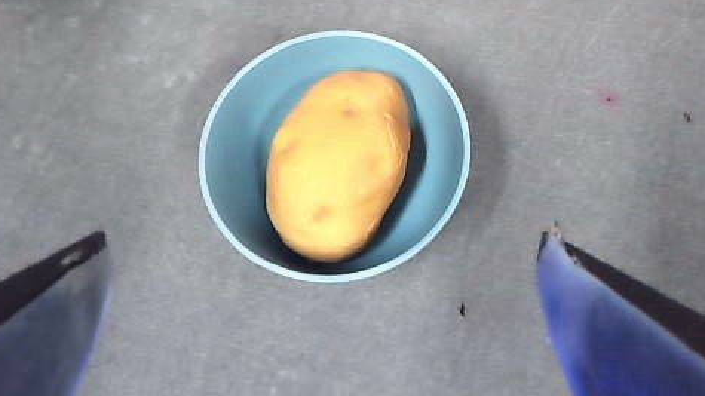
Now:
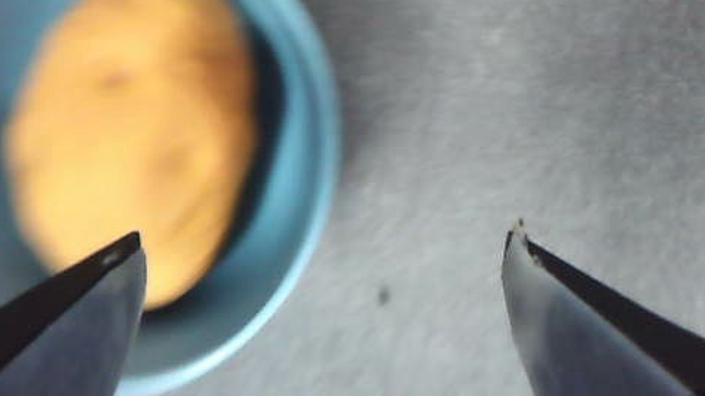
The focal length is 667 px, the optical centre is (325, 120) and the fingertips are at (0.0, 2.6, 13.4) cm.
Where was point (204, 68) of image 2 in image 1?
[393, 121]
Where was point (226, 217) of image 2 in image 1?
[379, 215]
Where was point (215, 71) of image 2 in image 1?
[397, 126]
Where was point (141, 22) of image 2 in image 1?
[368, 86]
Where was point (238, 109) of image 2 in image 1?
[404, 151]
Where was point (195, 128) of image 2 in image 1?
[386, 148]
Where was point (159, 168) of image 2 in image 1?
[364, 162]
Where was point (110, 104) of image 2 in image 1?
[346, 122]
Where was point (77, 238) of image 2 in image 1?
[307, 193]
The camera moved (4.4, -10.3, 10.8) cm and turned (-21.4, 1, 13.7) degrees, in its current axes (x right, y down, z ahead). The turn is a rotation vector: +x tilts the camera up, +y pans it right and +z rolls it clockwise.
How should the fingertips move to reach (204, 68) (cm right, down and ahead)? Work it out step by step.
Same point in image 1: (393, 121)
Lens distortion: small
Without the rotation = (393, 121) rotated by (21.4, -1, -13.7) degrees = (353, -154)
Disparity in y = -154 - 68 = -222 px
Pixels from centre = -154 - 120 = -274 px
Depth = (focal length * move down - pixels from centre * move ahead) / disparity = (667 * (-10.3) - (-274) * 10.8) / (-222) = (-6870.1 - (-2959.2)) / (-222) = -3910.9 / (-222) = 17.6 cm
Right of the camera = (x - centre x) * depth / focal length = (204 - 325) * 17.6 / 667 = -3.2 cm
Down from the camera = (y - centre y) * depth / focal length = (68 - 120) * 17.6 / 667 = -1.4 cm
Offset = (right, down, depth) - fingertips = (-3.2, -1.4, 17.6) - (0.0, 2.6, 13.4) = (-3.2, -4.0, 4.2) cm
Between the fingers? no
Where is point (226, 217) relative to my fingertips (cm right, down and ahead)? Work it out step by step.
Same point in image 1: (379, 215)
Lens distortion: small
Without the rotation = (379, 215) rotated by (21.4, -1, -13.7) degrees = (359, -50)
Disparity in y = -50 - 217 = -267 px
Pixels from centre = -50 - 120 = -170 px
Depth = (focal length * move down - pixels from centre * move ahead) / disparity = (667 * (-10.3) - (-170) * 10.8) / (-267) = (-6870.1 - (-1836)) / (-267) = -5034.1 / (-267) = 18.9 cm
Right of the camera = (x - centre x) * depth / focal length = (226 - 325) * 18.9 / 667 = -2.8 cm
Down from the camera = (y - centre y) * depth / focal length = (217 - 120) * 18.9 / 667 = 2.7 cm
Offset = (right, down, depth) - fingertips = (-2.8, 2.7, 18.9) - (0.0, 2.6, 13.4) = (-2.8, 0.1, 5.5) cm
Between the fingers? no
